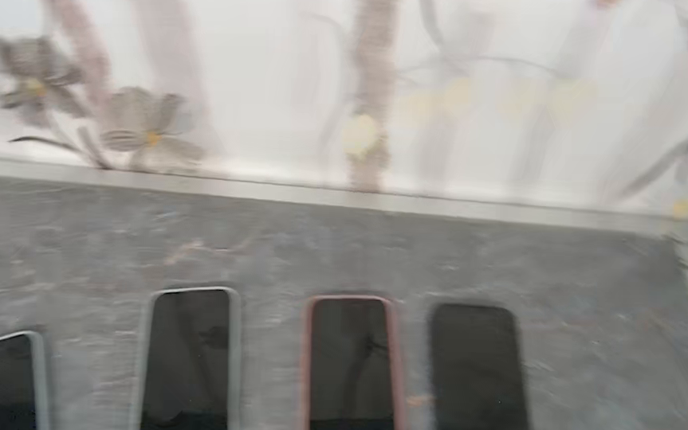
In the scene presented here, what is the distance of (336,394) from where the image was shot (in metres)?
0.415

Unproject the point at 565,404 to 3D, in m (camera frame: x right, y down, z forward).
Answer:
(0.178, 0.143, 0.433)

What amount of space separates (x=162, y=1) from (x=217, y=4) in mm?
45

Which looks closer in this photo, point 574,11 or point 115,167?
point 574,11

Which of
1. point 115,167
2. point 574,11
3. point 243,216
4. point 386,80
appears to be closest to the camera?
point 574,11

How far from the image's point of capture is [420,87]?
1.606 feet

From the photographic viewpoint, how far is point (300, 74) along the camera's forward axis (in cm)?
48.3

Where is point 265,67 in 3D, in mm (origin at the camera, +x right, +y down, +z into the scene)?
(-69, -122, 479)

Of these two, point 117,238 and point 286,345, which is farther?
point 117,238

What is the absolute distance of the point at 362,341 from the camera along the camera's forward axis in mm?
440

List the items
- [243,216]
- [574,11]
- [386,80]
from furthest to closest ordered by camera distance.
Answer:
[243,216], [386,80], [574,11]

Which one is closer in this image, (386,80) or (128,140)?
(386,80)

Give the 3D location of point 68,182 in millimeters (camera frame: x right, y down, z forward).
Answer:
(-269, -29, 525)

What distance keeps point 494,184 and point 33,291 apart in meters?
0.447

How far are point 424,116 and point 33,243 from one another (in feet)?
1.221

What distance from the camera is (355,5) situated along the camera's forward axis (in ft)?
1.428

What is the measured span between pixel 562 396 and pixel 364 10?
0.332 metres

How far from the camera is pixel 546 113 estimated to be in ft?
1.653

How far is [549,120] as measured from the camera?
1.672ft

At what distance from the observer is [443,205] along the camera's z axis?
558 mm

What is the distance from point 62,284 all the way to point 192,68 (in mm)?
209

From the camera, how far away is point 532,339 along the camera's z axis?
0.466m

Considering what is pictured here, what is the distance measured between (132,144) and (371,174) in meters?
0.245
